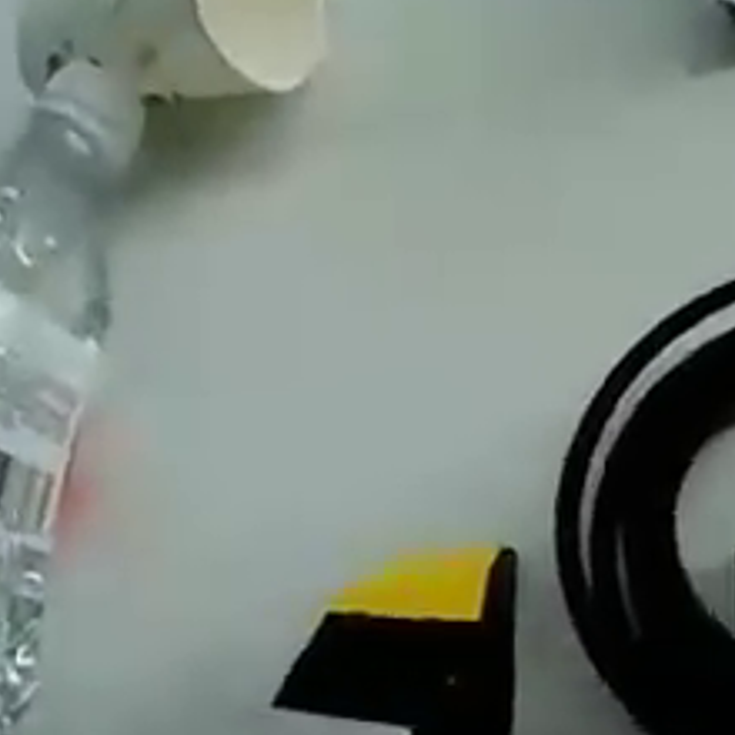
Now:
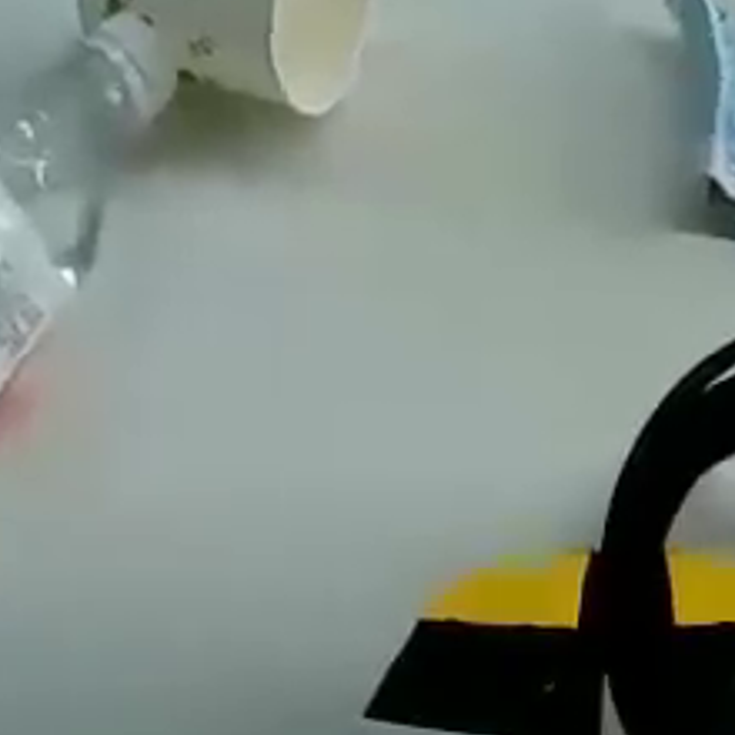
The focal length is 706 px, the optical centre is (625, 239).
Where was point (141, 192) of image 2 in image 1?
[142, 231]
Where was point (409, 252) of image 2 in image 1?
[428, 186]
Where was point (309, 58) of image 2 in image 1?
[258, 31]
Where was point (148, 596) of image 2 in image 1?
[256, 638]
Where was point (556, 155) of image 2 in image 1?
[556, 37]
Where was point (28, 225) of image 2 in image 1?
[27, 306]
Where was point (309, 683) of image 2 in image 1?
hidden
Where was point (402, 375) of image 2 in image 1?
[454, 316]
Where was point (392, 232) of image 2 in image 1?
[405, 172]
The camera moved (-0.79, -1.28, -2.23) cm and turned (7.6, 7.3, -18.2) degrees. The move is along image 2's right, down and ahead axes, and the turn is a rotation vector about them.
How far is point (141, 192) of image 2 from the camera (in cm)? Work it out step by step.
Same point in image 1: (142, 231)
Lens distortion: too large to triangulate
Depth: about 16.9 cm
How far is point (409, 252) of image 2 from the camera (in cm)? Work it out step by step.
Same point in image 1: (428, 186)
Lens distortion: too large to triangulate
Depth: about 18.7 cm
